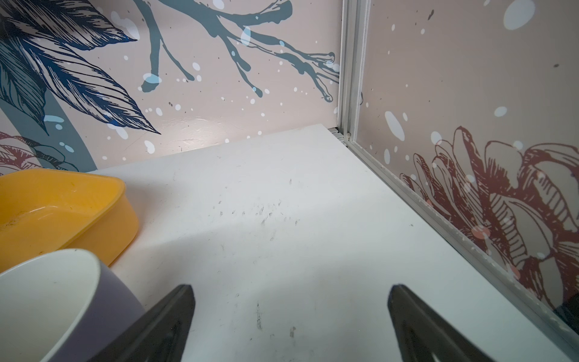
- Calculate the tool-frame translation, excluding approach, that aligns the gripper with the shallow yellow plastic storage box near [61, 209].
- Left by 37.5 cm, down by 10.1 cm
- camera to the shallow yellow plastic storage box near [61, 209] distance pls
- Around 33.0 cm
